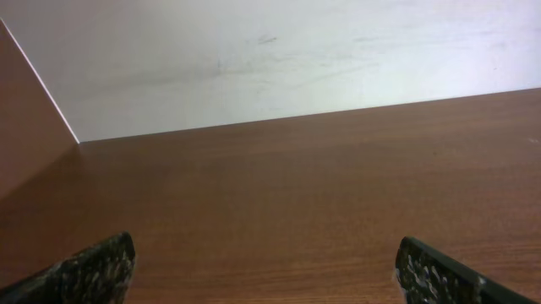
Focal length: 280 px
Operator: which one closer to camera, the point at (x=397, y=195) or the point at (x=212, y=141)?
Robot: the point at (x=397, y=195)
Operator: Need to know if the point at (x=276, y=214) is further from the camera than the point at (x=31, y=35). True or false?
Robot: false
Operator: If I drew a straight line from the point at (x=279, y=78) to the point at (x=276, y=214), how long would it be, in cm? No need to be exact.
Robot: ~33 cm
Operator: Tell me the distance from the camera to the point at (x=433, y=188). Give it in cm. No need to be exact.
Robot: ~35 cm
